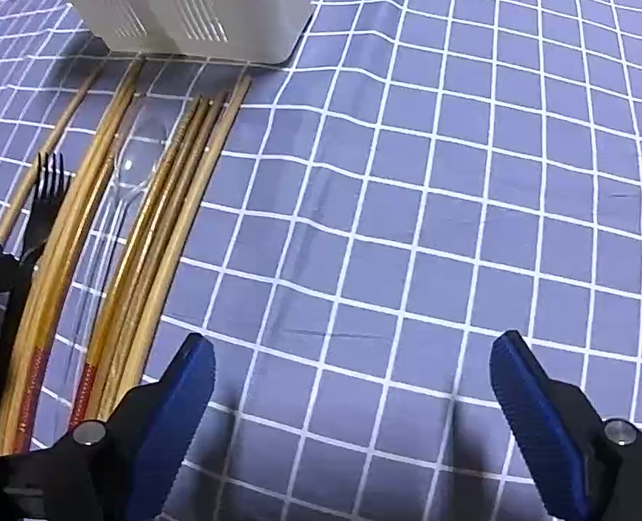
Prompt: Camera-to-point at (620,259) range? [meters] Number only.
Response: 0.189

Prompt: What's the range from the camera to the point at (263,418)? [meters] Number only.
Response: 0.195

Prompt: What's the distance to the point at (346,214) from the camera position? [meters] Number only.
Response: 0.217

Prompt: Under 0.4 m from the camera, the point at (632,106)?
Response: yes

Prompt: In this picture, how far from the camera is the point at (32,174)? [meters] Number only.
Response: 0.254

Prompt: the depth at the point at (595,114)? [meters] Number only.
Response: 0.213

